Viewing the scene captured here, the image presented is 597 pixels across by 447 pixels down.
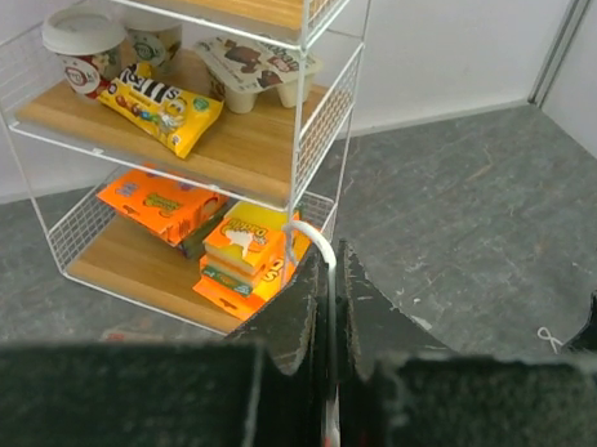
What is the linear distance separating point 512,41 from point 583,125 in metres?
0.230

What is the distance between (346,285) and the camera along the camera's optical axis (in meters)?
0.109

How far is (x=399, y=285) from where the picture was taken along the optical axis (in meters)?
0.696

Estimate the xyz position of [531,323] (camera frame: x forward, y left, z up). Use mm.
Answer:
(662, -313, -136)

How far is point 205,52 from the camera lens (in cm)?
51.8

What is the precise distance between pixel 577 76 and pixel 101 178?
0.908 metres

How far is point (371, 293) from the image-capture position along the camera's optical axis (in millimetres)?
103

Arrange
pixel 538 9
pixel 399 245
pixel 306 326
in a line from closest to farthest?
pixel 306 326, pixel 399 245, pixel 538 9

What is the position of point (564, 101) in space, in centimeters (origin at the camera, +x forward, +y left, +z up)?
(100.2, -55.8, 25.6)

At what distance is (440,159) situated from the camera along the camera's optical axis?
883 mm

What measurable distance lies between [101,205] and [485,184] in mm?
603

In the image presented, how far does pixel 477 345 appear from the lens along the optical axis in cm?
63.8

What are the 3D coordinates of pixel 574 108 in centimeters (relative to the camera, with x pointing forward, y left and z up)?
(98.2, -56.9, 23.5)

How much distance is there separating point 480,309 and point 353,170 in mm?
312

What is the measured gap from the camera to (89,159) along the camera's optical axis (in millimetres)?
788

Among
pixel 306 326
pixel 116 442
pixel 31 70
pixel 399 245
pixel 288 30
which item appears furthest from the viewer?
pixel 399 245

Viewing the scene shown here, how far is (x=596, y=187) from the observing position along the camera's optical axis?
857mm

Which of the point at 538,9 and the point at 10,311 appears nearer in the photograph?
the point at 10,311

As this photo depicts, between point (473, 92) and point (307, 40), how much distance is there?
2.478 feet

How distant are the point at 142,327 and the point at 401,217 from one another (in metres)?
0.402

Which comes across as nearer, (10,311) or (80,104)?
(80,104)

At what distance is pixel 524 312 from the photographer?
0.675 metres

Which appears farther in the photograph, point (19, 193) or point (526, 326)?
point (19, 193)
